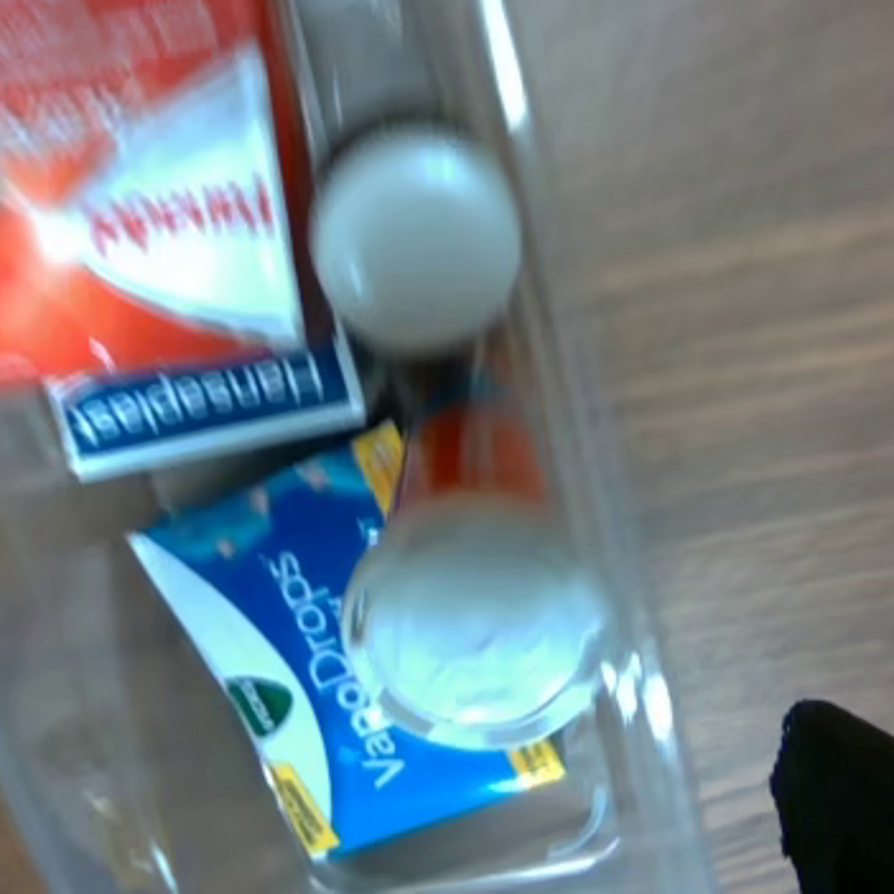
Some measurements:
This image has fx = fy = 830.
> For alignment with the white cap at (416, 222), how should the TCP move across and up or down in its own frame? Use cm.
0.7 cm right; 4.3 cm up
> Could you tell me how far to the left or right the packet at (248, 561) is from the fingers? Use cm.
3.3 cm left
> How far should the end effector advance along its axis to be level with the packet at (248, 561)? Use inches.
4.2 in
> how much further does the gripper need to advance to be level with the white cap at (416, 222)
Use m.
0.075 m
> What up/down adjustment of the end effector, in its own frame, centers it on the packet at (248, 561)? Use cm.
5.0 cm down
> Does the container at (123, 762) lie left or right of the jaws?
left
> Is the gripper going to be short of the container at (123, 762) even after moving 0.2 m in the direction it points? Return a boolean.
false
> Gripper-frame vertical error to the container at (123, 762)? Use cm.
14.7 cm down
